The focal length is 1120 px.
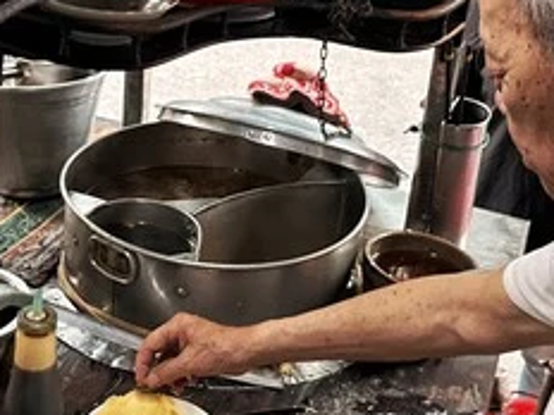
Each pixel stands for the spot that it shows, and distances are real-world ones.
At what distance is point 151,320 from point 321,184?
0.61 meters

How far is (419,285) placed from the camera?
229cm

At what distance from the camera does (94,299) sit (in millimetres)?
2418

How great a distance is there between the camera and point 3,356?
7.22 feet

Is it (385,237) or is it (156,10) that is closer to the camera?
(156,10)

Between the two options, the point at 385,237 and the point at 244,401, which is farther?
the point at 385,237

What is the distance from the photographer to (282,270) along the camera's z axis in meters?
2.31

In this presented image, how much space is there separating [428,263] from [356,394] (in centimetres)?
52

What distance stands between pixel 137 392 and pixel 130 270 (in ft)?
1.01

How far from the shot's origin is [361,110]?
6383 millimetres

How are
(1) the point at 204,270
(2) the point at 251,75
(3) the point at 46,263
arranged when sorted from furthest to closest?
(2) the point at 251,75 → (3) the point at 46,263 → (1) the point at 204,270

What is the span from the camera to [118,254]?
2296mm

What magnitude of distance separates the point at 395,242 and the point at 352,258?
217 millimetres

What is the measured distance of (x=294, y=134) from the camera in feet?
9.13

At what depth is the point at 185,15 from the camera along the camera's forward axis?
2.38 m

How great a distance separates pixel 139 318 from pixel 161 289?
0.12 meters

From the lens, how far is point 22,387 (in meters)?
2.02

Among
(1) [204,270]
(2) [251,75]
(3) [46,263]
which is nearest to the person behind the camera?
(1) [204,270]

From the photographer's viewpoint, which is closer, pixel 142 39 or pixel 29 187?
pixel 142 39

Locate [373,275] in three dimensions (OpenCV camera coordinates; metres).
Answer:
(0.22, 0.16, 2.56)

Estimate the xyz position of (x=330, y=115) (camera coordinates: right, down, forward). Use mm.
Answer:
(150, -256, 3134)

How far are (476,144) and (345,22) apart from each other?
1.92 ft

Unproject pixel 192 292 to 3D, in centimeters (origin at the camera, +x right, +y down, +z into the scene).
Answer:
(-17, 17, 226)
